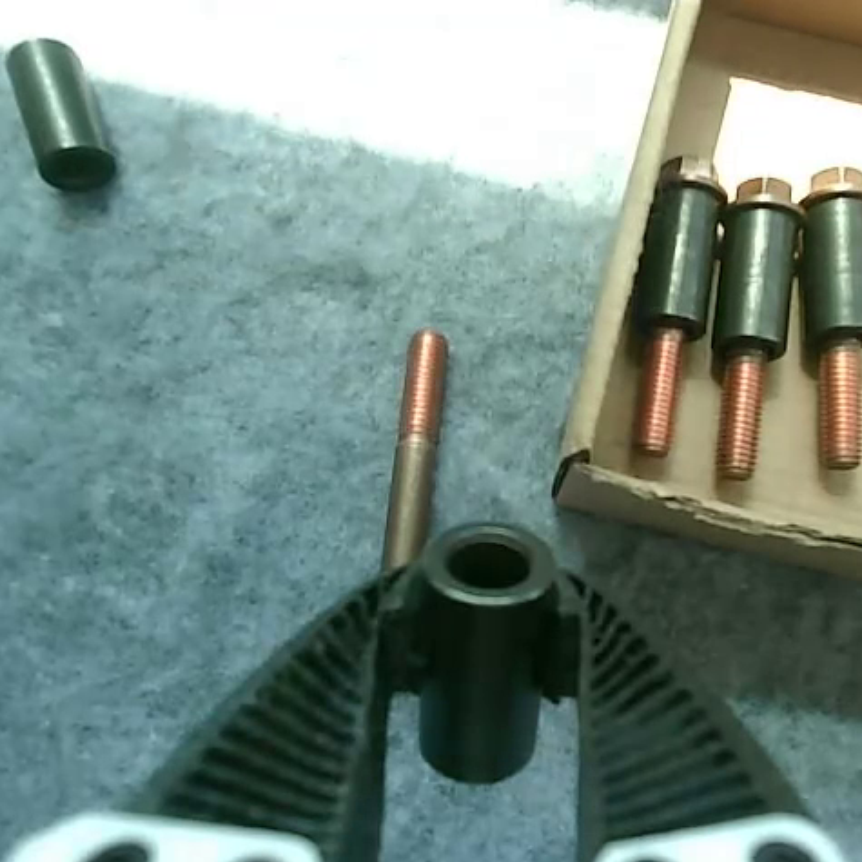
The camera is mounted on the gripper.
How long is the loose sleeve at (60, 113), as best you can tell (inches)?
1.5

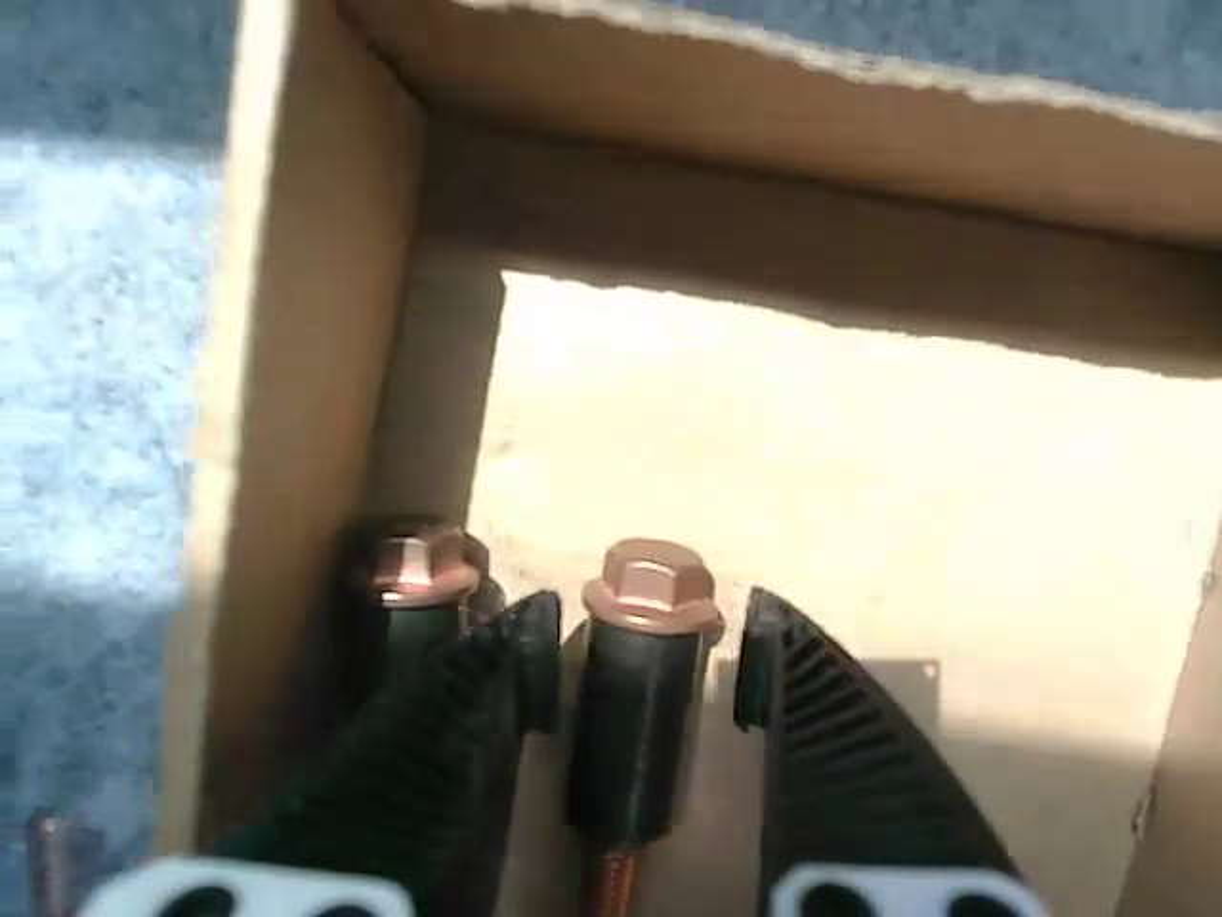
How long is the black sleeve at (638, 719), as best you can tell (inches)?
1.2

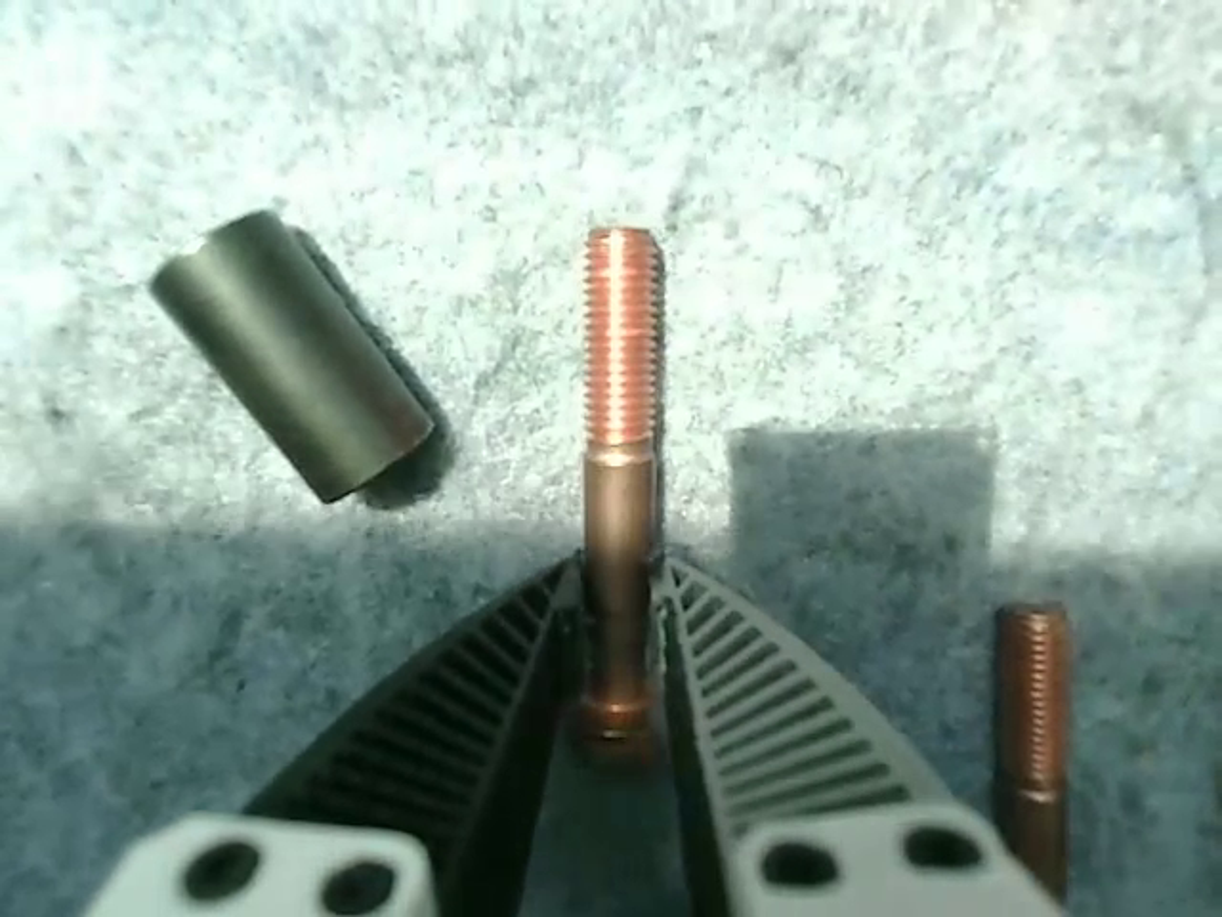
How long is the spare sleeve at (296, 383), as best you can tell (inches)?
1.3

